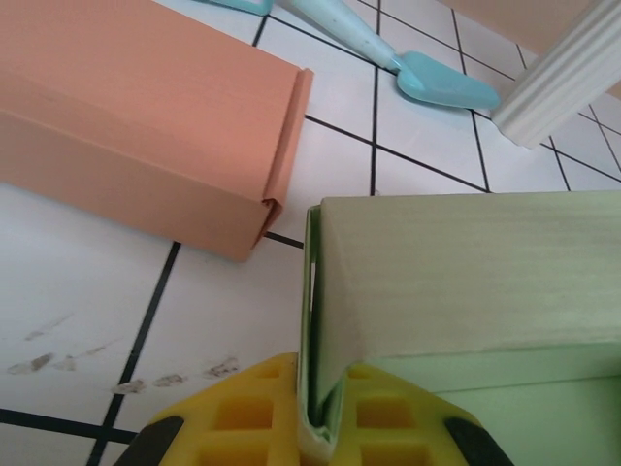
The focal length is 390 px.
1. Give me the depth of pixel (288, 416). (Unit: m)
0.063m
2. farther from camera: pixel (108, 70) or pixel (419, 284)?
pixel (108, 70)
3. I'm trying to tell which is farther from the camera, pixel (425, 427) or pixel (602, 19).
pixel (602, 19)
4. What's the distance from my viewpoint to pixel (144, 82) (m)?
0.163m
